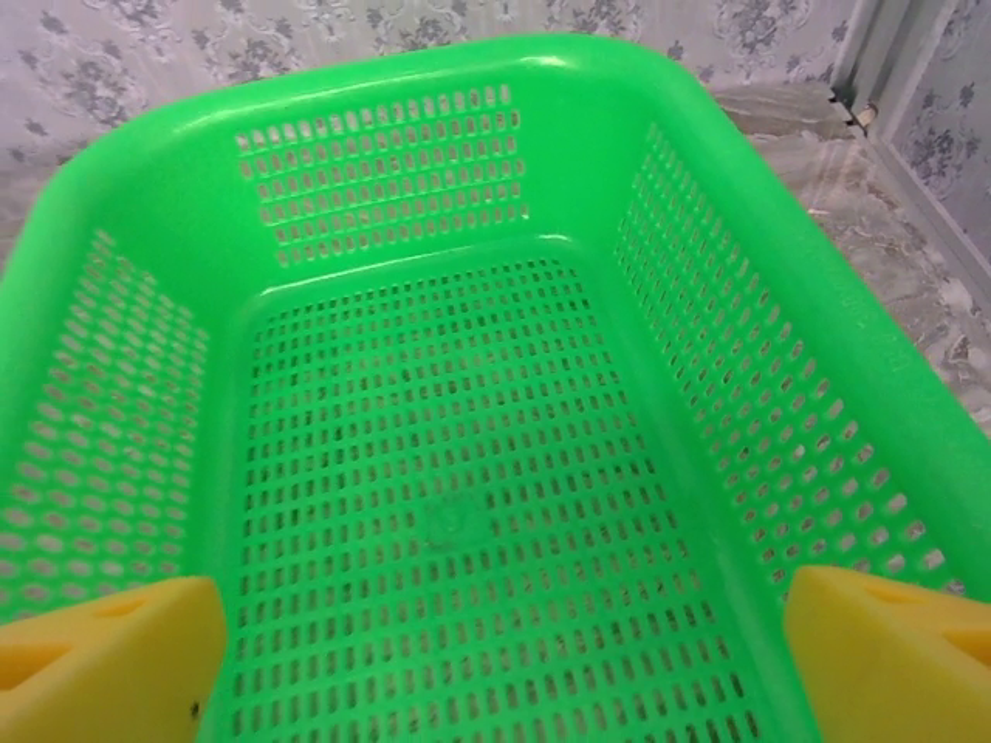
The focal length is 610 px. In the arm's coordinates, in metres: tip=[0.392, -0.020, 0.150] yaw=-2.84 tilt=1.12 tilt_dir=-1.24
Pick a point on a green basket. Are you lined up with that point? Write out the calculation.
Green basket: pixel (451, 466)
Where the gripper would land if lowered straight down: (538, 732)
Error right in the picture ≈ -0.030 m
Error up in the picture ≈ 0.097 m
Picture right, in the arm's axes = (cos(yaw), sin(yaw)) = (cos(-2.84), sin(-2.84)) = (-0.955, -0.297)
Picture up, in the arm's axes = (-sin(yaw), cos(yaw)) = (0.297, -0.955)
Move = error right × picture right + error up × picture up = -0.030 × (-0.955, -0.297) + 0.097 × (0.297, -0.955) = (0.057, -0.084) m
New position = tip + move = (0.392, -0.020) + (0.057, -0.084) = (0.449, -0.104) m
Length of the move = √(0.057² + (-0.084)²) = 0.102 m
Lined up (within 0.02 m)? 0.102 ≥ 0.02, so no
